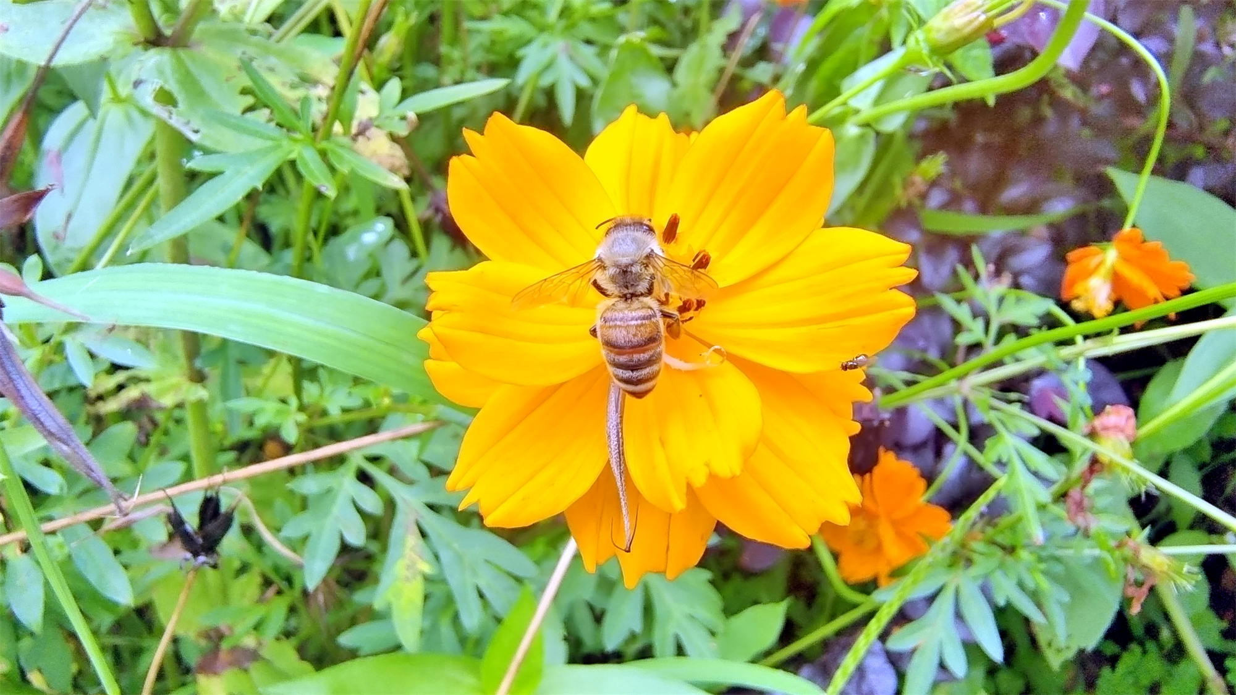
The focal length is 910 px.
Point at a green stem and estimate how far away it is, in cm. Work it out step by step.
Pixel: (179, 255)
Edges: (162, 122), (204, 475)
Size in pixels = sqrt((204 - 162)**2 + (475 - 122)**2) = 355 px
True size ~ 4.8 cm
Distance from the camera = focal length * true size / size in pixels = 910 * 4.8 / 355 = 12.3 cm
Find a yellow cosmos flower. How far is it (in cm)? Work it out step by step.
Pixel: (687, 419)
Edges: (439, 386), (913, 271)
Size in pixels = sqrt((913 - 439)**2 + (386 - 271)**2) = 488 px
True size ~ 5.3 cm
Distance from the camera = focal length * true size / size in pixels = 910 * 5.3 / 488 = 9.9 cm
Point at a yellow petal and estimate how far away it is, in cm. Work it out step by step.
Pixel: (816, 304)
Edges: (704, 339), (912, 272)
Size in pixels = sqrt((912 - 704)**2 + (339 - 272)**2) = 219 px
True size ~ 2.3 cm
Distance from the camera = focal length * true size / size in pixels = 910 * 2.3 / 219 = 9.6 cm
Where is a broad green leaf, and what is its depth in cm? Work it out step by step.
Pixel: (389, 678)
Edges: (261, 687), (478, 670)
Size in pixels = sqrt((478 - 261)**2 + (687 - 670)**2) = 218 px
True size ~ 2.8 cm
Distance from the camera = focal length * true size / size in pixels = 910 * 2.8 / 218 = 11.7 cm
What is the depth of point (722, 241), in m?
0.104
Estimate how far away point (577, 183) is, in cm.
10.0
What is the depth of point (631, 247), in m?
0.104
